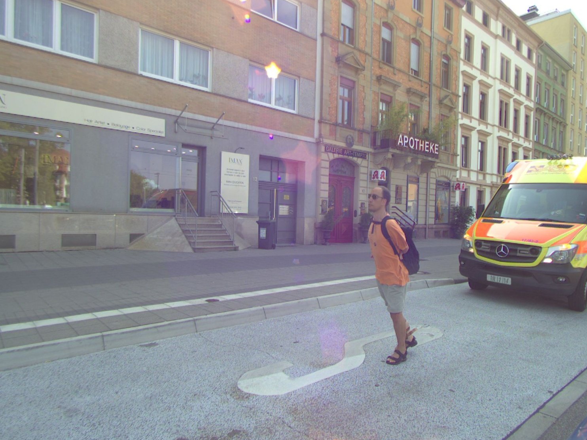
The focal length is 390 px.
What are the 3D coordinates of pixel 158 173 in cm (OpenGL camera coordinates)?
(-644, 213, -1852)

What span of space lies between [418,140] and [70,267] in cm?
1783

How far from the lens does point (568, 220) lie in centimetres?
671

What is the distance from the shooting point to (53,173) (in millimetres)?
12747

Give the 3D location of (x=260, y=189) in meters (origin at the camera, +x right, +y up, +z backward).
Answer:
(-1.39, 1.23, -16.38)

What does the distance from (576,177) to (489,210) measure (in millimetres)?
1517

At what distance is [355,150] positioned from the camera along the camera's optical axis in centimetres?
1901

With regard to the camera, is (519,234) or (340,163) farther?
(340,163)

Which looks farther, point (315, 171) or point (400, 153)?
point (400, 153)

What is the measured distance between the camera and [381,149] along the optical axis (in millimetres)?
19780

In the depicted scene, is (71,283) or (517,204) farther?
(517,204)

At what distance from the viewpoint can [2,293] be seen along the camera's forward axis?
5913 millimetres

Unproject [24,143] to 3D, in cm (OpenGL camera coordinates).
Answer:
(-1047, 287, -1507)

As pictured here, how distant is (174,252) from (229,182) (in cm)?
409

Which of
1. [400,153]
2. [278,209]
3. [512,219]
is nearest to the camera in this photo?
[512,219]

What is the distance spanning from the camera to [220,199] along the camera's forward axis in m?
14.0

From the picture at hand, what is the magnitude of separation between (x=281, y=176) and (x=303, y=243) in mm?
2986

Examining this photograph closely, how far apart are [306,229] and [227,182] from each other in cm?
449

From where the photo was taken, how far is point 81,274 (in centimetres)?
756

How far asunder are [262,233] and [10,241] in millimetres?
7559

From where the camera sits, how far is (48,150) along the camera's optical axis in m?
15.7

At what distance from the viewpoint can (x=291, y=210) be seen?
58.2ft

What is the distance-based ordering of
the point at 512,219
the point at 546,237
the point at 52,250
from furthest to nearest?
the point at 52,250 → the point at 512,219 → the point at 546,237
